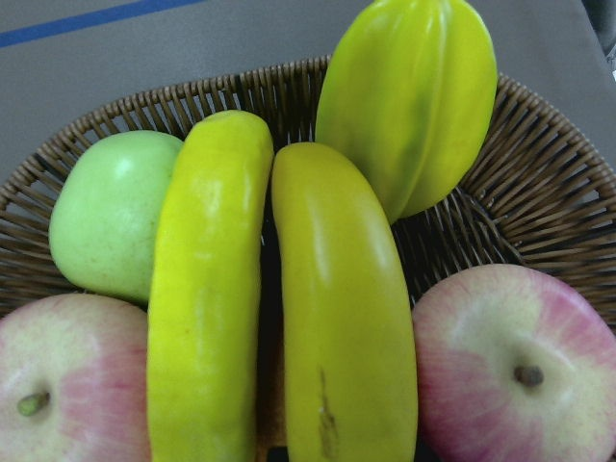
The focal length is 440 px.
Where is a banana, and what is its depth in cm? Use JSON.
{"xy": [349, 346], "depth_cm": 12.4}
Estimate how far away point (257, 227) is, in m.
0.151
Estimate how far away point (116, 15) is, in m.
0.276
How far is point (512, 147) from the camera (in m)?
0.222
